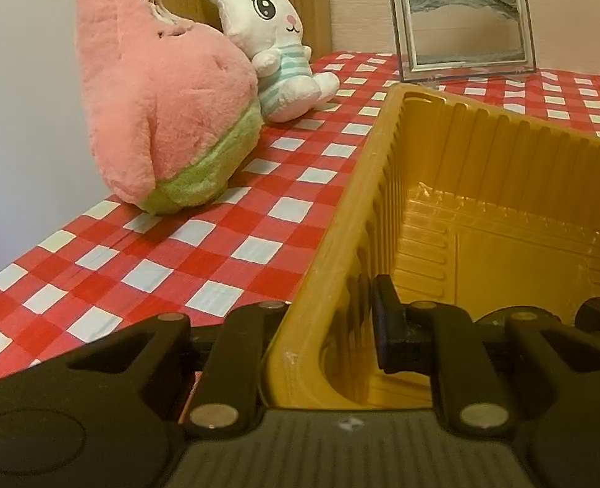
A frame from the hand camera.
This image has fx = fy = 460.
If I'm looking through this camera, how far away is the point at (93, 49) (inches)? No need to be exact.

12 inches

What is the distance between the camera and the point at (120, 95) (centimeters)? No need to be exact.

28 centimeters

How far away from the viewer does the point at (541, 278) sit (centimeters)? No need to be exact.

26 centimeters

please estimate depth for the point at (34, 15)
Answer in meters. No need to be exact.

0.38 meters

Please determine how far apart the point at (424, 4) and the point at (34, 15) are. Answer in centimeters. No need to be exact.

49 centimeters

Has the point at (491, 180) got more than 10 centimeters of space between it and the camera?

yes

